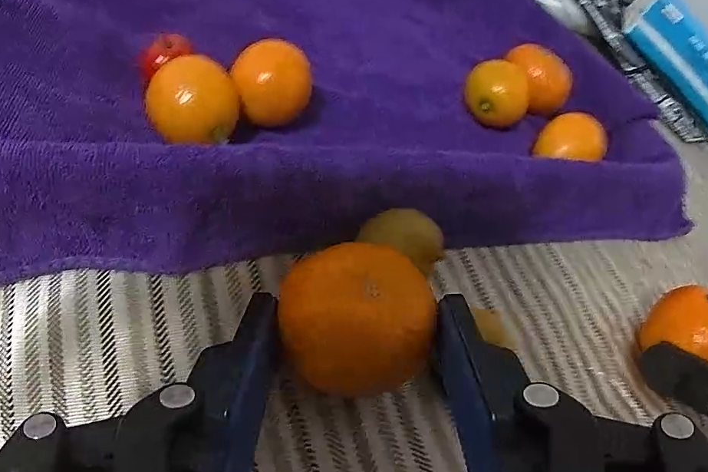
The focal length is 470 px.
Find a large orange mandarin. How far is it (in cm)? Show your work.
Position in the image: (273, 77)
Opposite edges: (259, 40), (289, 122)
Size in pixels = √((289 − 259)² + (122 − 40)²) = 87 px
Physical size ≈ 3.3 cm
Depth = focal length × physical size ÷ size in pixels = 470 × 3.3 ÷ 87 = 17.8 cm
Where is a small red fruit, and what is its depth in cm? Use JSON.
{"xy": [171, 46], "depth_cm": 16.7}
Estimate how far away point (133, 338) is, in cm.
11.6
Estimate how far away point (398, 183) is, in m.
0.144
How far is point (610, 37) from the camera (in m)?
0.378
